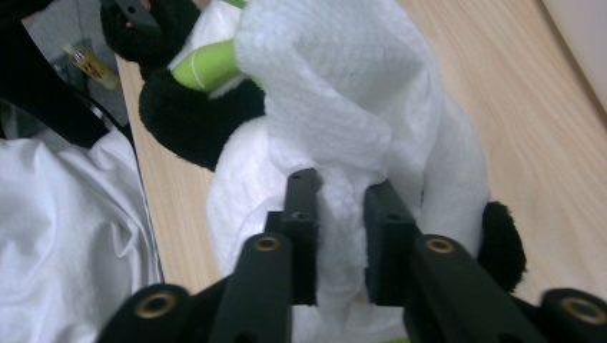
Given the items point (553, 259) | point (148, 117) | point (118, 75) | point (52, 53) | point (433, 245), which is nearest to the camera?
point (433, 245)

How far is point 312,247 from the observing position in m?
0.08

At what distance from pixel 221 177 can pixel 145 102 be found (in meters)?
0.06

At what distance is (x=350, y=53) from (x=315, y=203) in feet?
0.14

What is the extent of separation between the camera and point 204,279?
21.5cm

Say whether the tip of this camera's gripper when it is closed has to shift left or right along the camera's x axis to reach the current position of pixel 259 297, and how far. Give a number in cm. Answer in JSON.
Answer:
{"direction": "left", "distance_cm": 1.6}

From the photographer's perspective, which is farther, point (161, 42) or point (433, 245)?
point (161, 42)

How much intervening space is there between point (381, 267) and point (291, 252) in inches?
0.96

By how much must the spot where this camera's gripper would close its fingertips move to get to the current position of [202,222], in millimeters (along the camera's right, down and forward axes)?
(-83, 29, 116)

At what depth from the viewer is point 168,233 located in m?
0.23

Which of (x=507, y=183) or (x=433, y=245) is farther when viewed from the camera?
(x=507, y=183)

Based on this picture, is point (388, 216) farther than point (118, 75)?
No

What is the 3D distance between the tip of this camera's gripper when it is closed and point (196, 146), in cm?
7.5

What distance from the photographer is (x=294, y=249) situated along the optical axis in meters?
0.08

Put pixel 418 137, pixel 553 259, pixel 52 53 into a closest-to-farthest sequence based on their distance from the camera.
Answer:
1. pixel 418 137
2. pixel 553 259
3. pixel 52 53

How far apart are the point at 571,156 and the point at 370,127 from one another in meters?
0.18

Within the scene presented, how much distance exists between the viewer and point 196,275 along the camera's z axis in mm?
217

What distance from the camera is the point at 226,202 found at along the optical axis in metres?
0.12

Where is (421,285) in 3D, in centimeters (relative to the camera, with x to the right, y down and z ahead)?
(2.4, 2.3, 6.3)

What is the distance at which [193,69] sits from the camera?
14.3cm

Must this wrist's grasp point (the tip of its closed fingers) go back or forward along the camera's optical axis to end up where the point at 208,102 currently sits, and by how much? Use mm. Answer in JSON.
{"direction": "forward", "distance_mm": 34}

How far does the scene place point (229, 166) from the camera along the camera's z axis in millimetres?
123

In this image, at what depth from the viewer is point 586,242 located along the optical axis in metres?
0.18

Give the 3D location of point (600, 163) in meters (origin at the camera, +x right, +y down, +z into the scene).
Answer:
(0.183, -0.005, 0.189)

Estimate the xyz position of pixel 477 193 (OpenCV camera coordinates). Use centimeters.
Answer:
(5.6, 0.7, 9.9)

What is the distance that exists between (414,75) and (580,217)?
0.559 feet

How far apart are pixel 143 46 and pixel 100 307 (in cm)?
23.2
